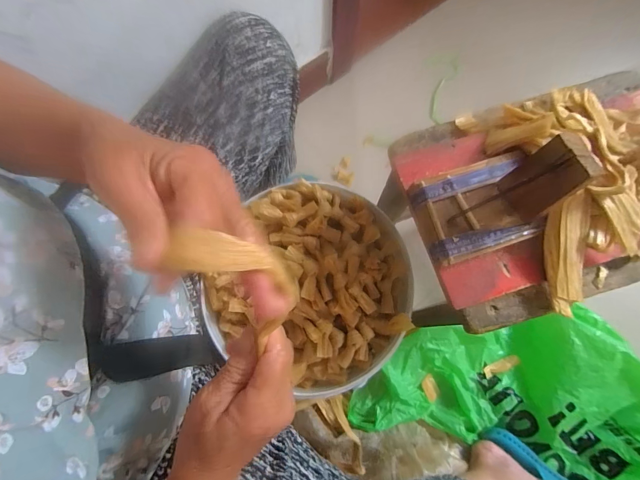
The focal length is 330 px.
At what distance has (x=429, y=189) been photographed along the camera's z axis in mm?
315

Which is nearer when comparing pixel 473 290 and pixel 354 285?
pixel 473 290

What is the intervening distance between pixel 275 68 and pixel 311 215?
18.4 centimetres

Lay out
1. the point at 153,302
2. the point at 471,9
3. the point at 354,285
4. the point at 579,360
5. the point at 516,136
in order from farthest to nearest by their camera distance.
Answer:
1. the point at 471,9
2. the point at 579,360
3. the point at 354,285
4. the point at 516,136
5. the point at 153,302

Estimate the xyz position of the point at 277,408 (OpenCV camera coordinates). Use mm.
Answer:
(-27, 110, 212)

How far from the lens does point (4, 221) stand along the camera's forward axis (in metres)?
0.209

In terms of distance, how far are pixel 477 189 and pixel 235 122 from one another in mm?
280

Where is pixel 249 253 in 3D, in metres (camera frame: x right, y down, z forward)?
(-0.037, 0.007, 0.172)

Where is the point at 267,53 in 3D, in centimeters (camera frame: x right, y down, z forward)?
(-6.1, -21.7, 37.9)

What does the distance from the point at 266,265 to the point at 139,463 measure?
0.245 metres

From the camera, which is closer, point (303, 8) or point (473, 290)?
point (473, 290)

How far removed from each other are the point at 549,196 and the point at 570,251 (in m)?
0.065

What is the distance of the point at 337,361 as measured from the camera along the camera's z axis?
405mm

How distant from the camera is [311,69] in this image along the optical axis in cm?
83.3

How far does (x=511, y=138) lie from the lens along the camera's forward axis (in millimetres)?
333

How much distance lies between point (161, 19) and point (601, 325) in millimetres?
939

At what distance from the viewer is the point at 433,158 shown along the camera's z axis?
13.86 inches

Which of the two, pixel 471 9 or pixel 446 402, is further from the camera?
pixel 471 9

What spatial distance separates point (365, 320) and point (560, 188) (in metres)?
0.254

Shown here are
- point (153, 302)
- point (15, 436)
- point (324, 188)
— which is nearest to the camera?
point (15, 436)

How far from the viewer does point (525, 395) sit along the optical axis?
636mm

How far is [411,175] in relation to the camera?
1.132ft

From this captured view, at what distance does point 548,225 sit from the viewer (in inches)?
12.00
